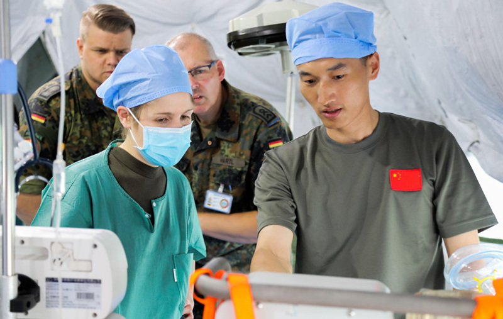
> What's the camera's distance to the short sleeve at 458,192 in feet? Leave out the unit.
4.8
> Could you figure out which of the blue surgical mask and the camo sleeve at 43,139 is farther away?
camo sleeve
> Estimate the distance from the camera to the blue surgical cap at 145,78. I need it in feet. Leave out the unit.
5.4
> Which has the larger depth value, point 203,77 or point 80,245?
point 203,77
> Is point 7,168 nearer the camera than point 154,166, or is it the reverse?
point 7,168
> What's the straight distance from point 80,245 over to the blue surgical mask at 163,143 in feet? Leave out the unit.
1.7
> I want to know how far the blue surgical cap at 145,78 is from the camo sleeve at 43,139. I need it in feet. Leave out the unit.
1.9
